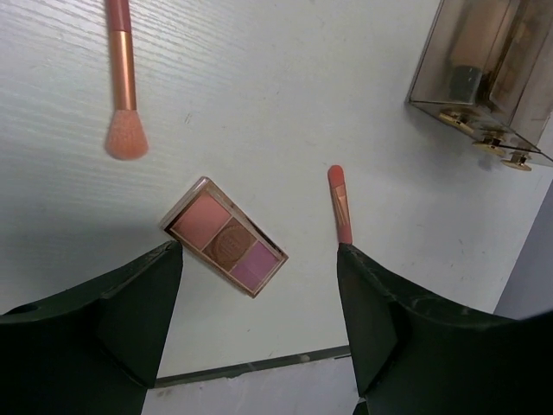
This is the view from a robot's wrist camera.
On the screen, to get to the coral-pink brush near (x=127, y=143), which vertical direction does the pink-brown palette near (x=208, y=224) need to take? up
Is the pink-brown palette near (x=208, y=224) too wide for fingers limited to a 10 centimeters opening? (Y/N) N
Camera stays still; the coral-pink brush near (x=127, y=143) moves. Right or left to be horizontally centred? right
